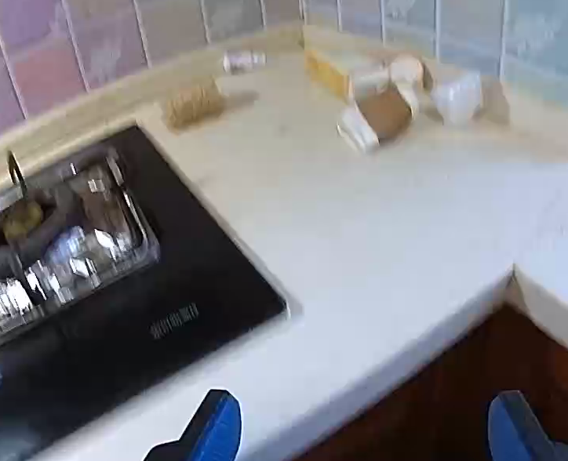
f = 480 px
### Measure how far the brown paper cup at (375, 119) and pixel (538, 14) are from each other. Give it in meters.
That's roughly 0.236 m.

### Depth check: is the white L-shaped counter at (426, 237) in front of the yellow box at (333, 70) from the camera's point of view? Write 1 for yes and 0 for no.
1

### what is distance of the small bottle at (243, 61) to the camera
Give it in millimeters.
The camera is 826 mm from the small bottle at (243, 61).

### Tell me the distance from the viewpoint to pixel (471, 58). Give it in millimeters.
570 mm from the camera.

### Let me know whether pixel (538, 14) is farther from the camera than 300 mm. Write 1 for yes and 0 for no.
1

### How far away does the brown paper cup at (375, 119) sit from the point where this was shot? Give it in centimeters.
55.6 cm, roughly.

